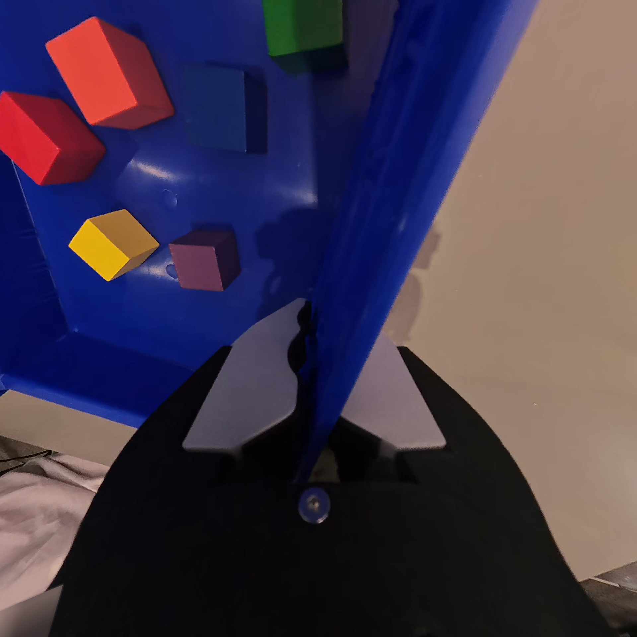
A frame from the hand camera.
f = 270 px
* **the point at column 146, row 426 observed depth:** 6.9 cm
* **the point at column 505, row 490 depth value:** 5.6 cm
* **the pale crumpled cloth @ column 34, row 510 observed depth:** 37.6 cm
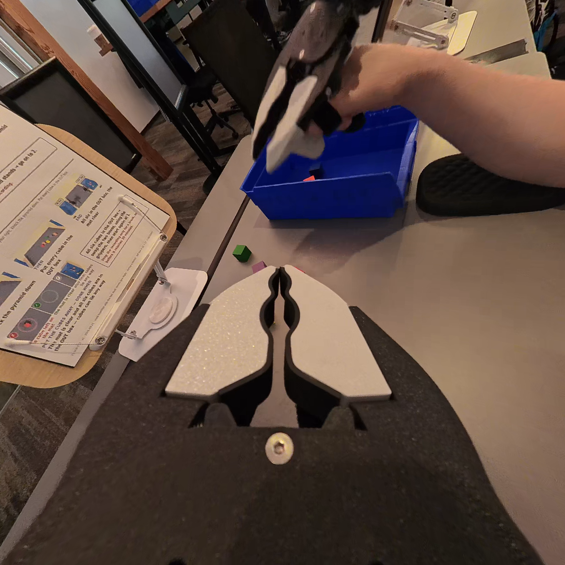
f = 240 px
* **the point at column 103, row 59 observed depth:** 374.2 cm
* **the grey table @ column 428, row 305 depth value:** 32.2 cm
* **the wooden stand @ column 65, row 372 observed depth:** 32.9 cm
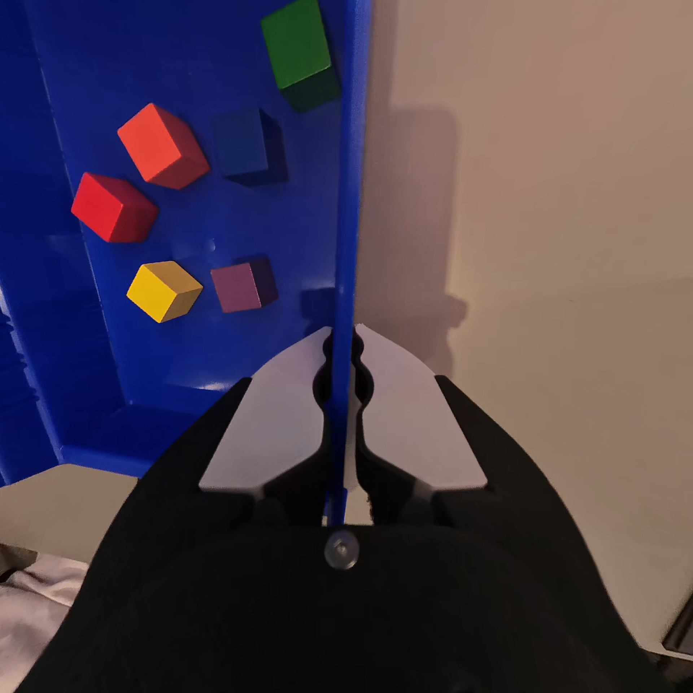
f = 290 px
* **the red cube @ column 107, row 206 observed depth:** 15.6 cm
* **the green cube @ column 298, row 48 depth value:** 11.9 cm
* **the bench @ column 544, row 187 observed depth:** 14.3 cm
